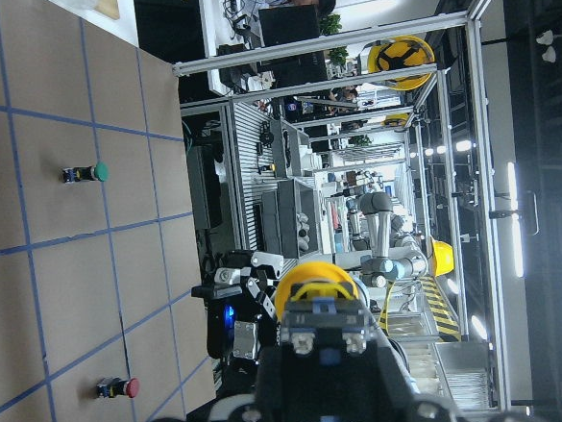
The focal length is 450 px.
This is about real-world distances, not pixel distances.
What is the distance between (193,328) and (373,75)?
3.962 feet

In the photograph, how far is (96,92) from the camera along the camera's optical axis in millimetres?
1027

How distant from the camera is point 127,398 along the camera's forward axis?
1025mm

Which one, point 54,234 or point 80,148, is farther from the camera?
point 80,148

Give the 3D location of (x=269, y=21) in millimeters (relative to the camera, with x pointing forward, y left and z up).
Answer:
(2369, 61, 1003)

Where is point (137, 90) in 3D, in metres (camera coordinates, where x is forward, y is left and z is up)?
(1.215, 0.386, 0.325)

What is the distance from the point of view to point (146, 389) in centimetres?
110.7

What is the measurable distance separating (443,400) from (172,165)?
4.354 ft

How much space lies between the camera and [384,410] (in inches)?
5.05

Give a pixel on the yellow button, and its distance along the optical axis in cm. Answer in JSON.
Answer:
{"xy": [316, 285], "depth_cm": 17.1}

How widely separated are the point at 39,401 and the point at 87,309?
197mm

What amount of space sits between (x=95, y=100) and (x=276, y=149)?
168.7 centimetres

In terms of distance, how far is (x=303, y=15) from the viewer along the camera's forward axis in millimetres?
2344

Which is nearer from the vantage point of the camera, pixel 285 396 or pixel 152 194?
pixel 285 396

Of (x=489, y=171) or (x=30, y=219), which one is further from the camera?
(x=489, y=171)

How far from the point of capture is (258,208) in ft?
7.499

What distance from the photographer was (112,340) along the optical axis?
99.6 cm

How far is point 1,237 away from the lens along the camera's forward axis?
734 mm
